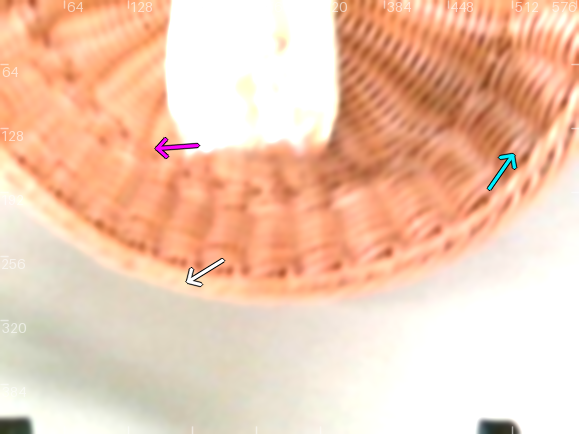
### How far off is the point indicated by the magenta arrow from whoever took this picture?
0.360 m

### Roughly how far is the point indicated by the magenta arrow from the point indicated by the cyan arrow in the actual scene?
0.164 m

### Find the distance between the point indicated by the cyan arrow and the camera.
0.306 m

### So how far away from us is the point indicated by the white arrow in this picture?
0.338 m

